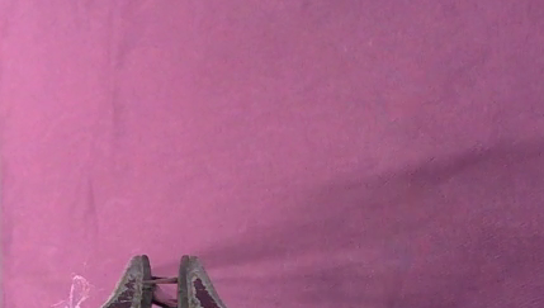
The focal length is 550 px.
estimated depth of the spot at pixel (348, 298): 0.161 m
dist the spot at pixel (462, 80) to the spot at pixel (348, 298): 0.066 m
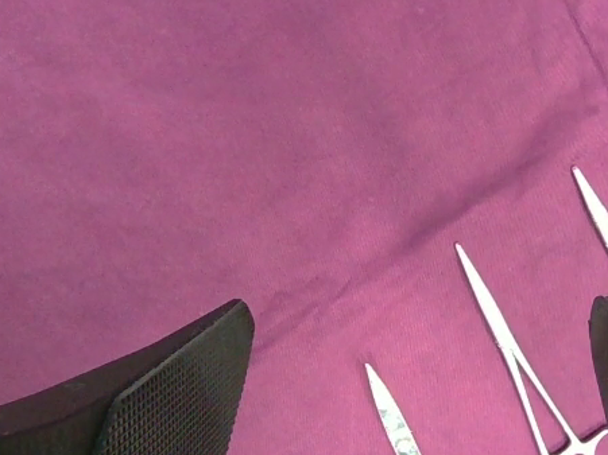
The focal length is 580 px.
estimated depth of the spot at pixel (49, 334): 0.259 m
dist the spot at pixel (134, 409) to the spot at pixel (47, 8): 0.198 m
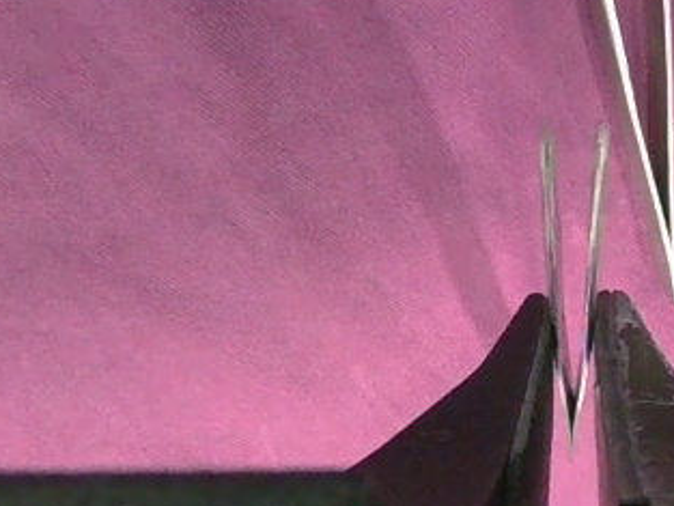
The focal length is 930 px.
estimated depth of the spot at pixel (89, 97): 0.151 m
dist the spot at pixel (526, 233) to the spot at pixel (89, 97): 0.078 m
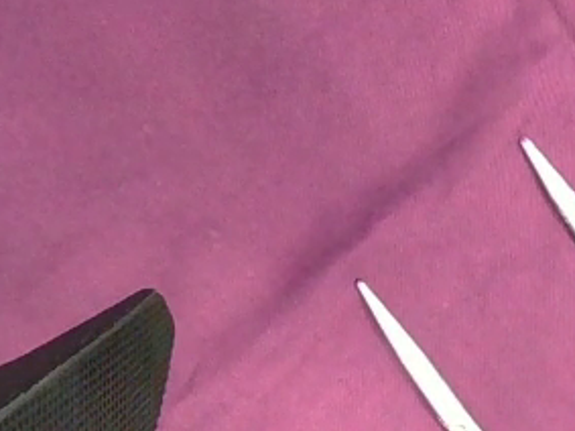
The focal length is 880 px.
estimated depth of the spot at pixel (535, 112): 0.266 m
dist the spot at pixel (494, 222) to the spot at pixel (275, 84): 0.080 m
